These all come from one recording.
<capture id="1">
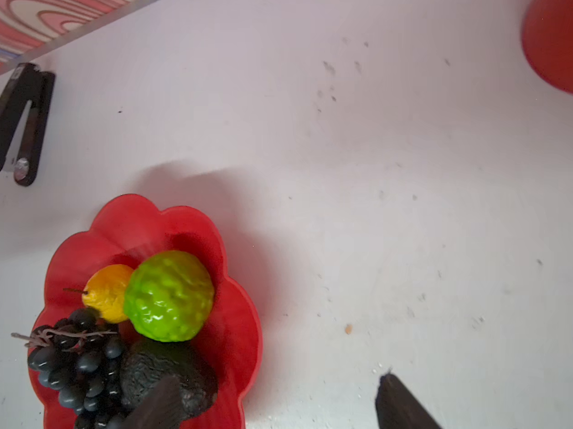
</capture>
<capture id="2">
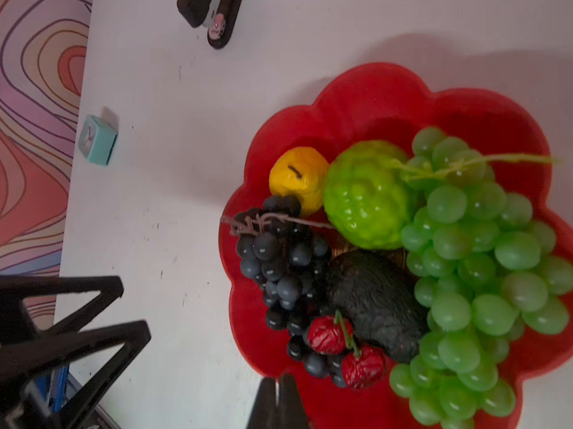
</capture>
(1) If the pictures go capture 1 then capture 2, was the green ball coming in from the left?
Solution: Yes.
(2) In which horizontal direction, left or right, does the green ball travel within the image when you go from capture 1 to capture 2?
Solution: Right.
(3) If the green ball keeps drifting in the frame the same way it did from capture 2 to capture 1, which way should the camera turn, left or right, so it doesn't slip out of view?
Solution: Left.
